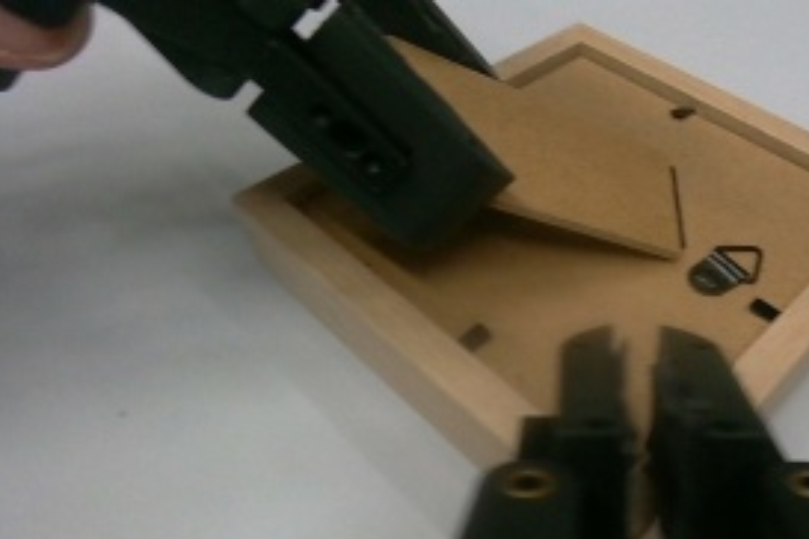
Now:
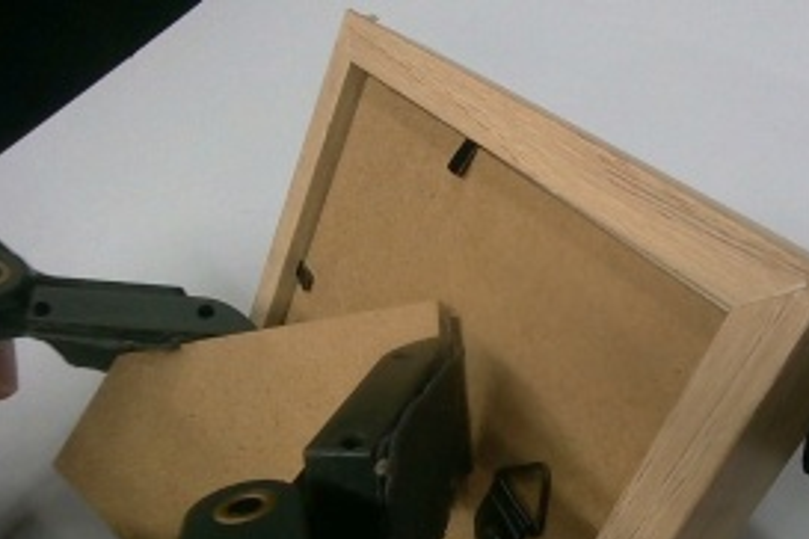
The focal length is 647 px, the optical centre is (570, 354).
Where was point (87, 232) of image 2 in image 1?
out of view
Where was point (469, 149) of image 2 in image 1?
moved
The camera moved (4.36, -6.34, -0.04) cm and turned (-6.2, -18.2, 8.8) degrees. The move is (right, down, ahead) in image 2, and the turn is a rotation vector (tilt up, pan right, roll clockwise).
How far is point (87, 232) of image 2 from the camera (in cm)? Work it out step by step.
Match in image 1: out of view, so can't triangulate
Depth by eye ~ 30.1 cm
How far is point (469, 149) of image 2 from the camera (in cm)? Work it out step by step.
Match in image 1: it moved, so can't triangulate
Depth by eye ~ 11.4 cm
